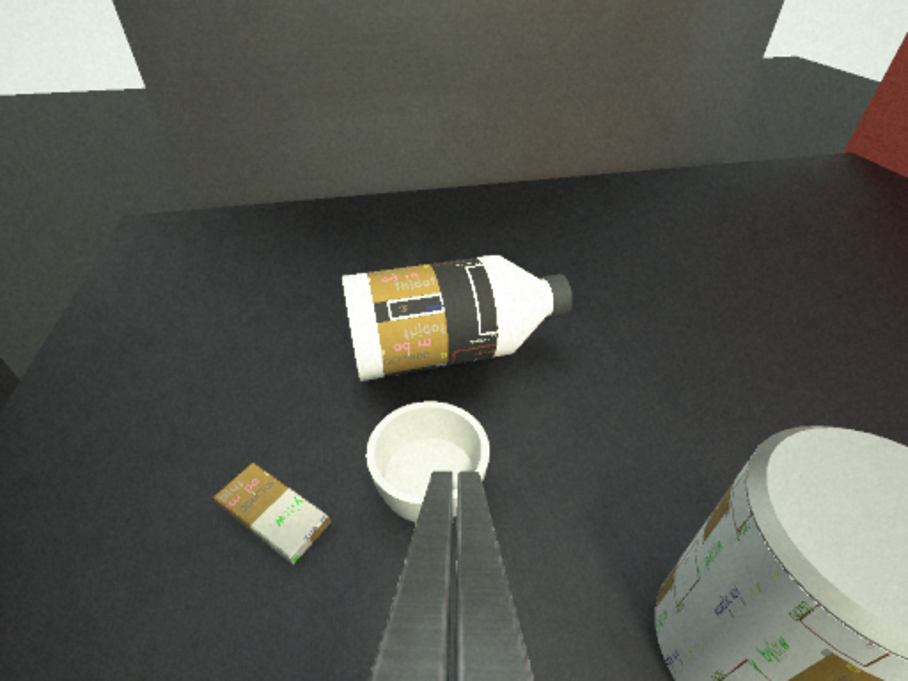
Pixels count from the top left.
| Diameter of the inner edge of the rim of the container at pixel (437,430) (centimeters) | 5.6 cm |
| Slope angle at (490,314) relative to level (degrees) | 59° |
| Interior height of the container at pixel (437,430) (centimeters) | 2.4 cm |
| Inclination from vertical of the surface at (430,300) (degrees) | 56° |
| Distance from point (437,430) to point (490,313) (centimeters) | 7.8 cm |
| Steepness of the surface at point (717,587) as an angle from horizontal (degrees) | 90° |
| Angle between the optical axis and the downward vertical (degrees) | 48° |
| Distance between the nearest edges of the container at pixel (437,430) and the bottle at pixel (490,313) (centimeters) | 3.3 cm |
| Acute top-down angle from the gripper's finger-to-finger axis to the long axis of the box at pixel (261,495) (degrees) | 32° |
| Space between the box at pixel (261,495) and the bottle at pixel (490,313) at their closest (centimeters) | 7.5 cm |
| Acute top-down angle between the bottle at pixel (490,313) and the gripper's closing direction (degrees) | 16° |
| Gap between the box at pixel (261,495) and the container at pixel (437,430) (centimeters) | 2.7 cm |
